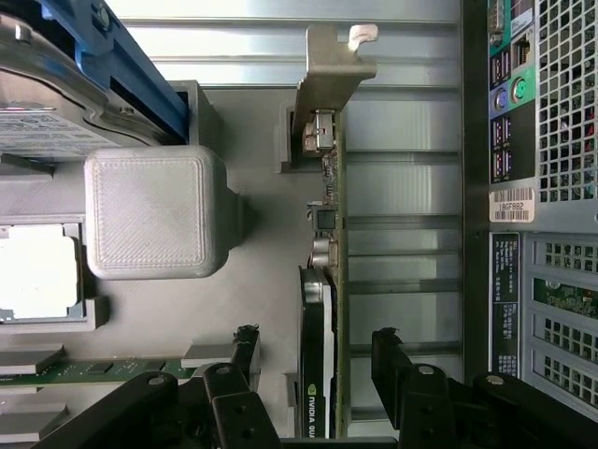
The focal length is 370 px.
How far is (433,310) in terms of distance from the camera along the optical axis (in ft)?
0.751

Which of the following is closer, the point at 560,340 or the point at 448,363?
the point at 560,340

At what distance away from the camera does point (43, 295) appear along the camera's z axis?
0.650 feet

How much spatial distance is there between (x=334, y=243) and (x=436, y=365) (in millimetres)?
139

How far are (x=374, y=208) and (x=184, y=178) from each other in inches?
6.50

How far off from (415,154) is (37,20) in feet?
0.645

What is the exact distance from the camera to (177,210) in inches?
3.02

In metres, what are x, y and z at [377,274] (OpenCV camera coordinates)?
(0.049, 0.028, 0.227)

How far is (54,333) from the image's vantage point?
0.700 ft

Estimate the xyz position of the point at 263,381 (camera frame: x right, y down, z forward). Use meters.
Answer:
(-0.021, 0.092, 0.222)

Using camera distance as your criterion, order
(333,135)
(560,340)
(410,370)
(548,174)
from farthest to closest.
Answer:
1. (560,340)
2. (548,174)
3. (333,135)
4. (410,370)

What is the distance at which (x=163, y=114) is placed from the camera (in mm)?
149

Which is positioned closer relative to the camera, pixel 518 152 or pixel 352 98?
pixel 518 152

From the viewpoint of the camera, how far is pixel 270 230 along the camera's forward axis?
0.220m

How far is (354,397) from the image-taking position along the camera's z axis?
9.03 inches

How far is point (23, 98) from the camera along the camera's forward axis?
10.2 centimetres

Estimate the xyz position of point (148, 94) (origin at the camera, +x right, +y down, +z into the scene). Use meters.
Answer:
(-0.053, -0.048, 0.130)

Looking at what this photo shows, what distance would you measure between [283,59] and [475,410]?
0.204 metres

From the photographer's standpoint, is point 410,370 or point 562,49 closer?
point 410,370

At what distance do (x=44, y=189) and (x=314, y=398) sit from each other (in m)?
0.190

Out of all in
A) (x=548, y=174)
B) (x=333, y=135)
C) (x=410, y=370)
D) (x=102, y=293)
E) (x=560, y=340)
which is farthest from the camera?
(x=102, y=293)

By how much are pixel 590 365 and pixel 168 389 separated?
185 millimetres

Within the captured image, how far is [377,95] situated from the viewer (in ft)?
0.735
